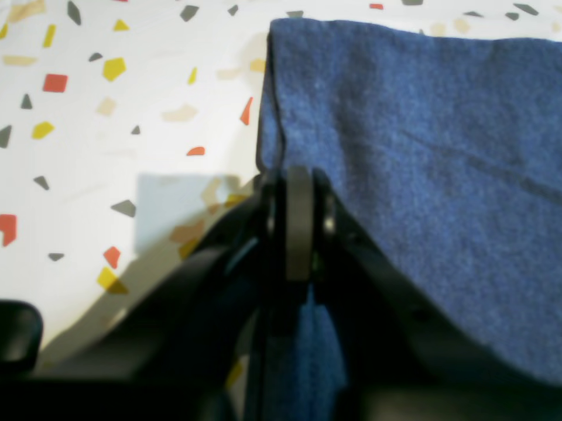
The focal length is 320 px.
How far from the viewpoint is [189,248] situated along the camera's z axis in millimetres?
121

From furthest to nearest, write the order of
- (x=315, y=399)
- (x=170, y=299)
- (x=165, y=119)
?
(x=165, y=119) > (x=315, y=399) > (x=170, y=299)

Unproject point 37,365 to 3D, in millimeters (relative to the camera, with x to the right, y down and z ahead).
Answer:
(-84, 53, 111)

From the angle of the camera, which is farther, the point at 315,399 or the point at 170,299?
the point at 315,399

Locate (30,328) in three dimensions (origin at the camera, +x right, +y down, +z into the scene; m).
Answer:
(-0.087, 0.041, 0.112)

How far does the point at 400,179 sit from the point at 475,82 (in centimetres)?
6.0

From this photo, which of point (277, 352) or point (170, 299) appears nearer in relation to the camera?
point (170, 299)

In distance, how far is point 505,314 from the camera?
0.11 meters

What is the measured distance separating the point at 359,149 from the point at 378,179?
0.01 meters

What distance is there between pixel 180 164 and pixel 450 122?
11.2 centimetres

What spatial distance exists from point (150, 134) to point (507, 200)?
0.15 metres

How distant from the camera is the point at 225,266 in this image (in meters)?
0.08

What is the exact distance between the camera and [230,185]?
0.13 meters

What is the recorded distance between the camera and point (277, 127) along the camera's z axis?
0.13m

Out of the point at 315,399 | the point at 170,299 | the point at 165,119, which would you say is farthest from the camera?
the point at 165,119

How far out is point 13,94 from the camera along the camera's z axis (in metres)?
0.15

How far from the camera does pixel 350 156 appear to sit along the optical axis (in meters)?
0.12

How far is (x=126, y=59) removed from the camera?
0.15 metres

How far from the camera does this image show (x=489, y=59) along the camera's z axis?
13.9 centimetres

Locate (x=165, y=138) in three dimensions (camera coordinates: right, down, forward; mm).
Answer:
(-49, -31, 137)

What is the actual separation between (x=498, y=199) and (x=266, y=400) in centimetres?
10.9

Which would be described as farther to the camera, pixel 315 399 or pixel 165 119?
pixel 165 119

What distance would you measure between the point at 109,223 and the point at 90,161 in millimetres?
29
